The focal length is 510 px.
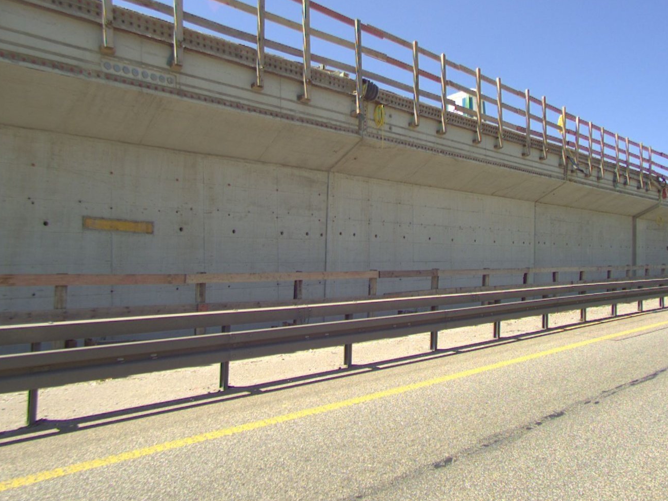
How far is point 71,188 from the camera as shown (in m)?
8.32

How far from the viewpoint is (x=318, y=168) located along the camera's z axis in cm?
1187

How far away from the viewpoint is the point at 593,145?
18938 millimetres

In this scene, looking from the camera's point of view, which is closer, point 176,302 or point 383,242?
point 176,302

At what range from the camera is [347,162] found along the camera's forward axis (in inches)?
474

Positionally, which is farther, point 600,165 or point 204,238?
point 600,165

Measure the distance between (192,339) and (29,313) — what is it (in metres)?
2.34

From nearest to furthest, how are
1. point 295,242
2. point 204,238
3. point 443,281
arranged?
point 204,238 → point 295,242 → point 443,281

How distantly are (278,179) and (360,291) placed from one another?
11.3 feet

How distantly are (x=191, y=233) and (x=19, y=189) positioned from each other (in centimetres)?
295

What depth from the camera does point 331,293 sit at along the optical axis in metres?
12.0

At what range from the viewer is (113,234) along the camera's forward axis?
8.76 m

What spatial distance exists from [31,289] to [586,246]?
20394 mm

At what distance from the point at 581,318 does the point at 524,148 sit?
18.8 feet

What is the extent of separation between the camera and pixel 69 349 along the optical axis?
8213 millimetres

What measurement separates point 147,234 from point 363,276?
432cm

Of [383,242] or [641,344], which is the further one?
[383,242]

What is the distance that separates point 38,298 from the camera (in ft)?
26.1

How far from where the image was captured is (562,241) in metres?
19.9

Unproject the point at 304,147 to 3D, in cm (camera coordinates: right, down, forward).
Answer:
(-64, -211, 1092)

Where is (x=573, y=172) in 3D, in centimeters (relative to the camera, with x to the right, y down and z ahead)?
(844, -266, 1815)

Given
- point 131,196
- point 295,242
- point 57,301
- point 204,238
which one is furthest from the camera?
point 295,242

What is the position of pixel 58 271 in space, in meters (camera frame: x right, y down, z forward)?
(-4.49, 0.32, 8.18)
